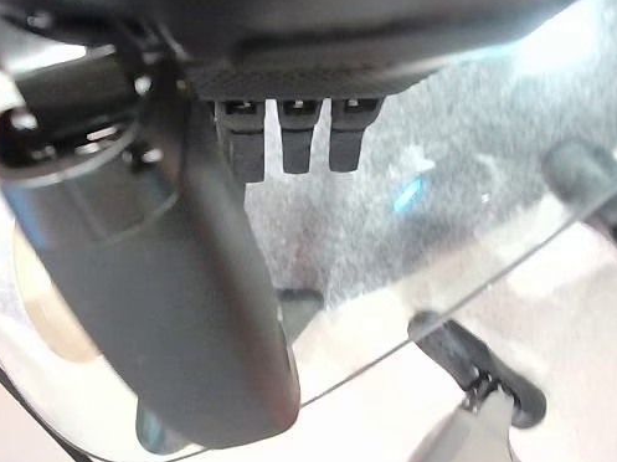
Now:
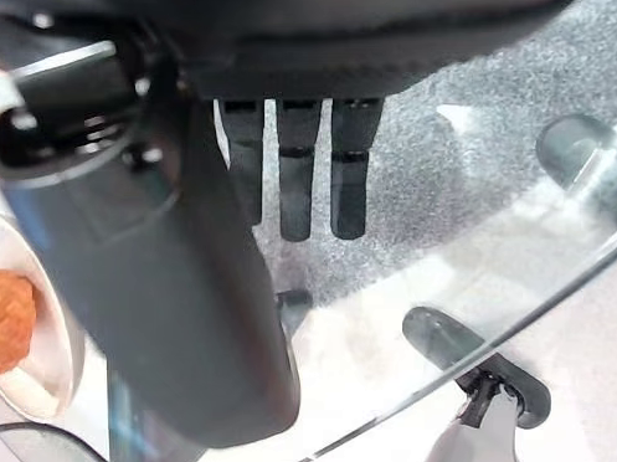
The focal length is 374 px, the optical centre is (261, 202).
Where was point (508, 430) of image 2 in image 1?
[505, 427]
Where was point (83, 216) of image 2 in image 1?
on the gripper
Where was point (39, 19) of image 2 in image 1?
on the gripper
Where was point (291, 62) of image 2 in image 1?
on the gripper
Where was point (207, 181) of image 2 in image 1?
on the gripper
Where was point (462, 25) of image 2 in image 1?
on the gripper
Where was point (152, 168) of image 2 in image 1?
on the gripper
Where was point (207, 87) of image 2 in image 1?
on the gripper
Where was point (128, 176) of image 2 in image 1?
on the gripper
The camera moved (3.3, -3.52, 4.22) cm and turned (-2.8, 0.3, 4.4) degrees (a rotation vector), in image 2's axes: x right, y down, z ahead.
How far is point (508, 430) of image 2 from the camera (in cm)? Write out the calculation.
Same point in image 1: (505, 427)
Lens distortion: small
With the camera's turn undone = (505, 427) rotated by (2.8, -0.3, -4.4) degrees = (511, 384)
Shift in y = 384 - 430 = -46 px
Pixels from centre = 384 - 202 = 182 px
Depth = (focal length × move down - pixels from centre × move ahead) / shift = (374 × (-3.52) - 182 × 4.22) / (-46) = (-1316.48 - 768.04) / (-46) = -2084.52 / (-46) = 45.3 cm
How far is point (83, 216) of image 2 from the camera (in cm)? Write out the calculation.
Same point in image 1: it moves with the camera, so can't triangulate
Depth ≈ 5.2 cm
